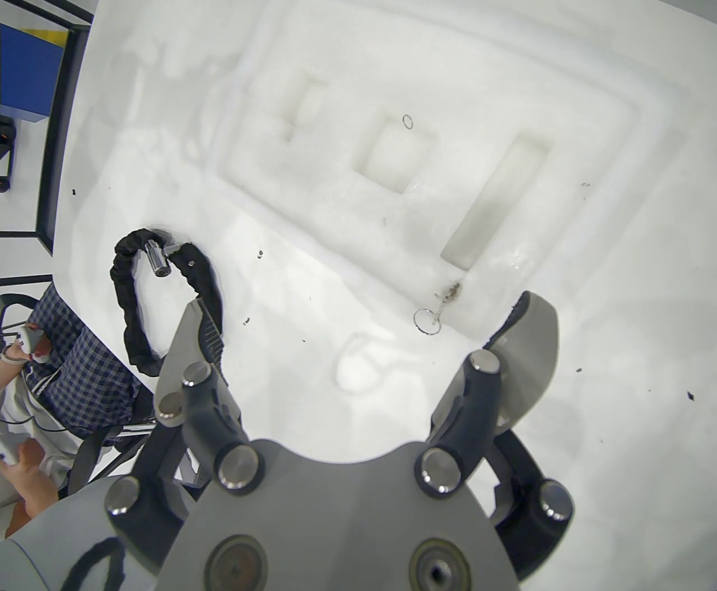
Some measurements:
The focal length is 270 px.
In this image, the depth of the foam tray at pixel <617, 90> is roughly 0.148 m.
The spot at pixel <597, 154> is at a depth of 0.158 m.
The straight-line distance between the foam tray at pixel <617, 90> and the spot at pixel <342, 37> is 0.202 m.
Relative to the camera, the small key at pixel <437, 312> sits at a depth of 0.208 m.
In this photo, of the spot at pixel <342, 37> and the spot at pixel <298, 389>, the more distant one is the spot at pixel <298, 389>.
As for the spot at pixel <171, 425> and the spot at pixel <428, 32>, the farther away is the spot at pixel <428, 32>.
